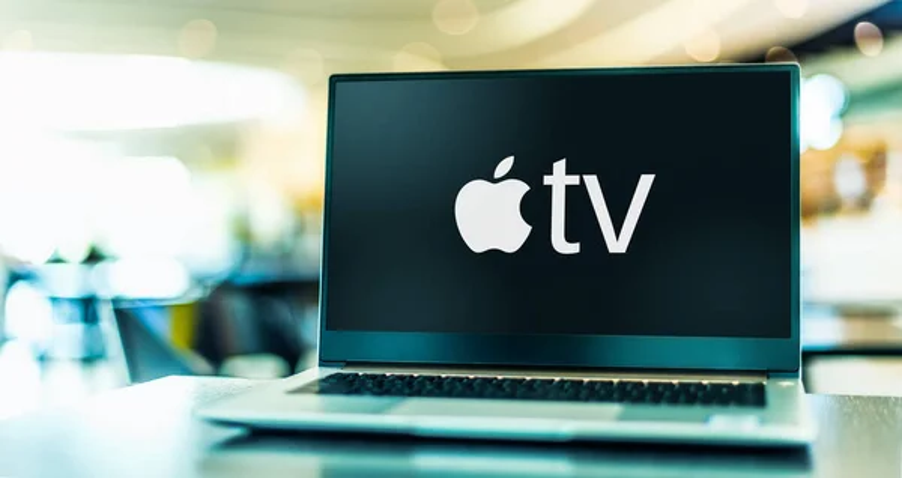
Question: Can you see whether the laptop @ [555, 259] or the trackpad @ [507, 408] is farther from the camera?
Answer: The laptop.

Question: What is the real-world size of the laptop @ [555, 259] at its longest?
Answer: Approximately 0.392 m.

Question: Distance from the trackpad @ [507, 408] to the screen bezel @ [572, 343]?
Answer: Approximately 0.164 m.

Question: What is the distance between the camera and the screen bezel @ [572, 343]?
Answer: Approximately 0.992 m.

